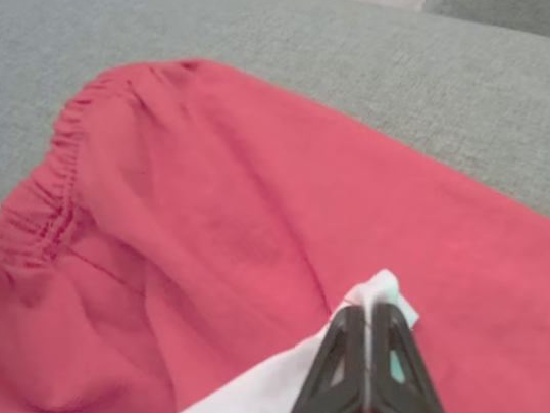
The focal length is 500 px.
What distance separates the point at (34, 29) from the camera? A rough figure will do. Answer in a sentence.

As far as I can tell, the point at (34, 29) is 266 mm from the camera.

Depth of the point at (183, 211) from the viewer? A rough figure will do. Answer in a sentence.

From the lens, the point at (183, 211) is about 130 mm away.

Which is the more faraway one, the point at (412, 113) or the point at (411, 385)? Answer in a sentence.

In this photo, of the point at (412, 113) and the point at (411, 385), the more distant one is the point at (412, 113).

